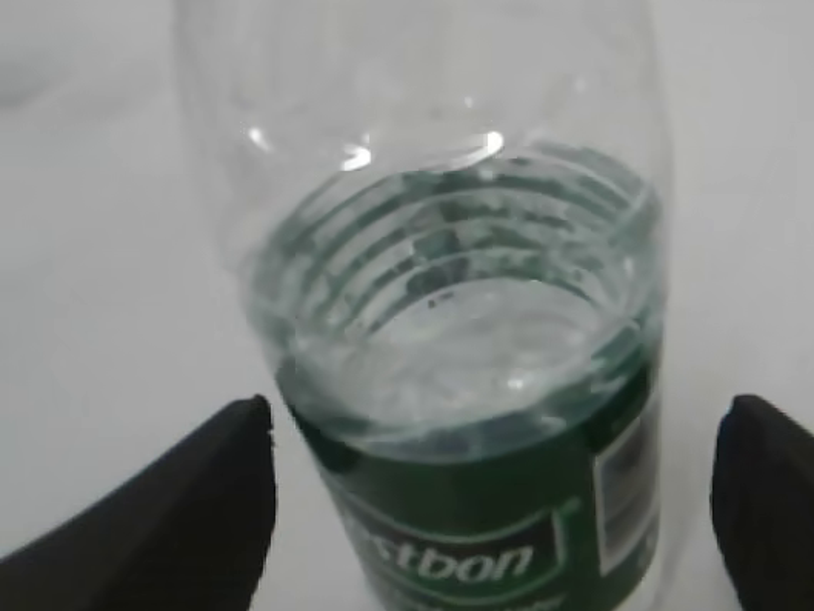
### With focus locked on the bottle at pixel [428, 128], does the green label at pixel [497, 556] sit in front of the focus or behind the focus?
in front of the focus

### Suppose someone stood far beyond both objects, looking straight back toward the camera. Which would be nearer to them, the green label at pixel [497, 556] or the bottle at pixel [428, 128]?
the bottle

